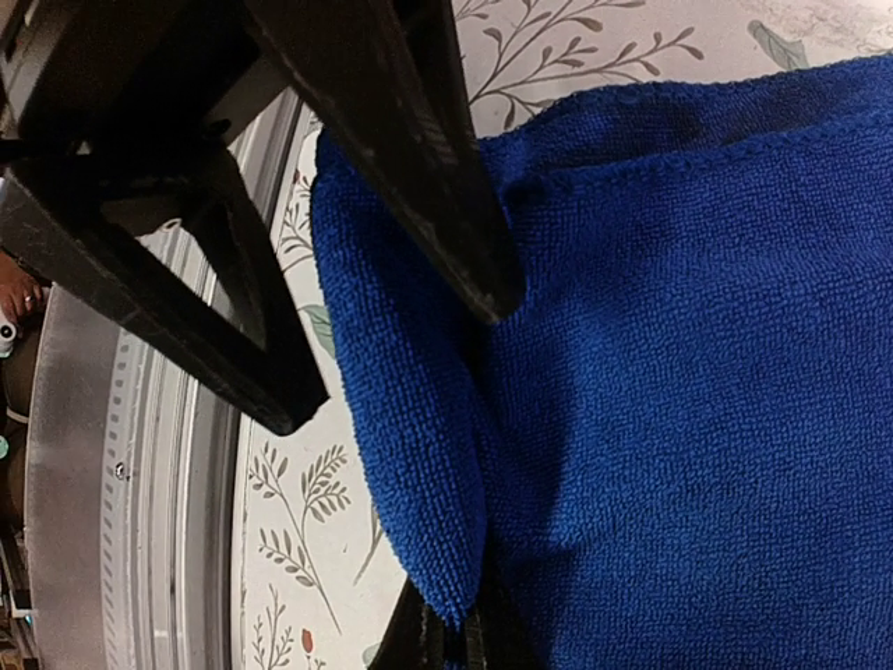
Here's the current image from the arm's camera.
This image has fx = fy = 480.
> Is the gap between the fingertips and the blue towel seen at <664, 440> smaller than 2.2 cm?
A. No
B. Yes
A. No
